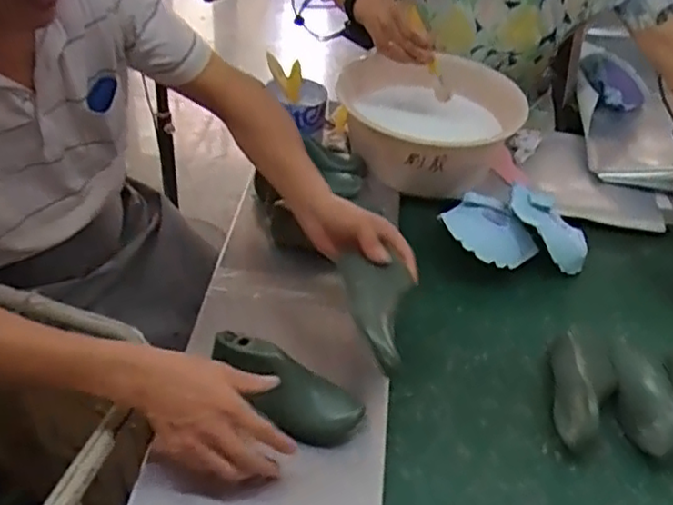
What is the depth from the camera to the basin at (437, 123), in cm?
110.1
